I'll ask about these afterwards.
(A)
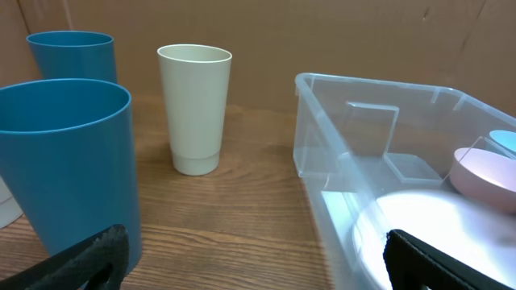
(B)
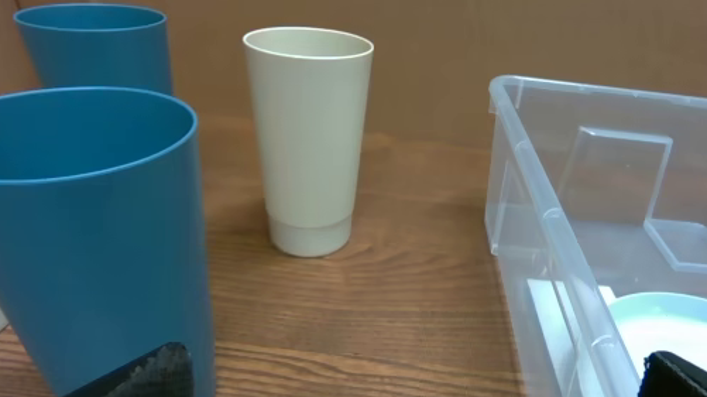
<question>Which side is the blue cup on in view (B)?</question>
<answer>Left.</answer>
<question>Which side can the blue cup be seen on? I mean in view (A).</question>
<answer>Left.</answer>
